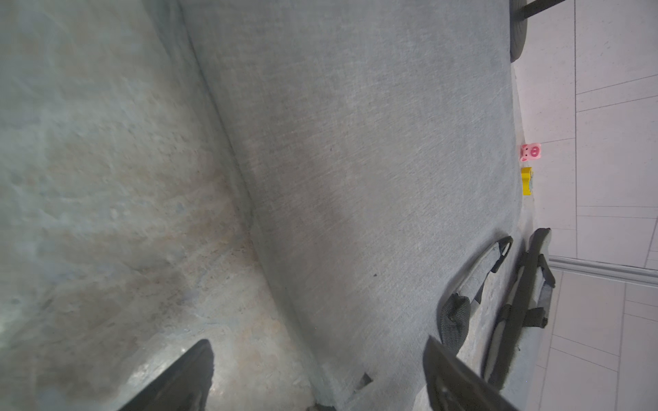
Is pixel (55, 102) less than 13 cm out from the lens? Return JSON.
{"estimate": true}
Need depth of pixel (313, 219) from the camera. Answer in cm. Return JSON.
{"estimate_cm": 11.8}
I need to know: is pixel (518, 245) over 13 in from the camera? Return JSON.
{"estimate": true}
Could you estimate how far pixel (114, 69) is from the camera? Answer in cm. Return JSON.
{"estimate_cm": 8.6}
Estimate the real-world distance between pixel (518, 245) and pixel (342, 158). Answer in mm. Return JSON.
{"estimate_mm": 570}
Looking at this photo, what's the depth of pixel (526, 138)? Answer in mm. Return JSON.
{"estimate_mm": 520}
